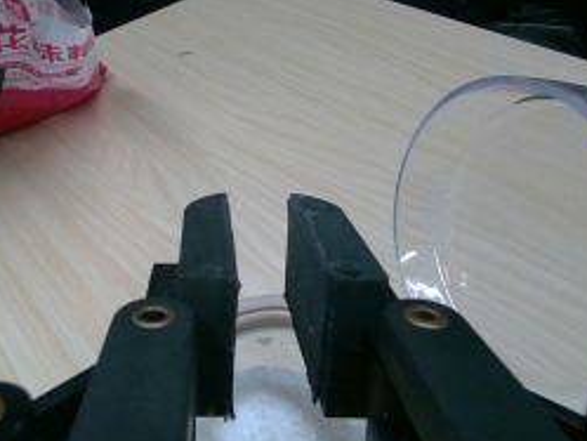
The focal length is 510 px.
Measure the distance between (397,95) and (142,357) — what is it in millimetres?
406

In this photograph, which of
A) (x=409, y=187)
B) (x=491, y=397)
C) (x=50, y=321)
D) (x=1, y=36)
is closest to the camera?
(x=491, y=397)

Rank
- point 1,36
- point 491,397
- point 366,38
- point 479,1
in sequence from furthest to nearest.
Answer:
point 479,1 > point 366,38 > point 1,36 > point 491,397

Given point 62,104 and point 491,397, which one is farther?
point 62,104

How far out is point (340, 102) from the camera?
1.409ft

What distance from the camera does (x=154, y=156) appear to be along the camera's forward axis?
1.256ft

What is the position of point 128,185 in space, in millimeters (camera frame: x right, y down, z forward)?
(-120, -26, 361)

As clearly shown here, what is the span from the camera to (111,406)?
2.07 inches

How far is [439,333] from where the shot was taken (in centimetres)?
7.1

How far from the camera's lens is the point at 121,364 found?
2.32 inches

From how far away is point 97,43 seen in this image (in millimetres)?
517

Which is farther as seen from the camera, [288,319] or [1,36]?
[1,36]

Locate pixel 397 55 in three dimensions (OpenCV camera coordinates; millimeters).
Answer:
(93, -151, 483)

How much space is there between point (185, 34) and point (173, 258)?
0.31 m

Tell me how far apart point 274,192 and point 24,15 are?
212mm

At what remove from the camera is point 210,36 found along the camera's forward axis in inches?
20.43

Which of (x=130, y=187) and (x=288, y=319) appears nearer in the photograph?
(x=288, y=319)

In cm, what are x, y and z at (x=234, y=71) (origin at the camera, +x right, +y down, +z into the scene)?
(-5.5, -13.7, 46.7)

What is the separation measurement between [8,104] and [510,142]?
0.37m

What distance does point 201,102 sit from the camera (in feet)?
1.42

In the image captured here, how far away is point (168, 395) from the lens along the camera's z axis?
56mm

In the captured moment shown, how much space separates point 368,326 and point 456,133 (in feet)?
0.28
